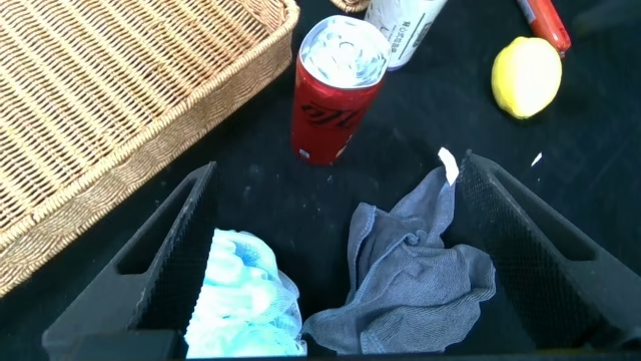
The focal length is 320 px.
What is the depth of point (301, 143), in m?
0.287
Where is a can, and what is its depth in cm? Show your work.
Location: (344, 54)
Edge pixels: (295, 79), (371, 103)
Span in pixels = √((371 − 295)² + (103 − 79)²) = 80 px
Real span ≈ 5.0 cm
Distance = focal length × real span ÷ span in pixels = 320 × 5.0 ÷ 80 = 20.0 cm
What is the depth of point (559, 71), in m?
0.334
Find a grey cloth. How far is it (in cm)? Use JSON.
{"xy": [422, 284], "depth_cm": 26.0}
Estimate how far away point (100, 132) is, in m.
0.299
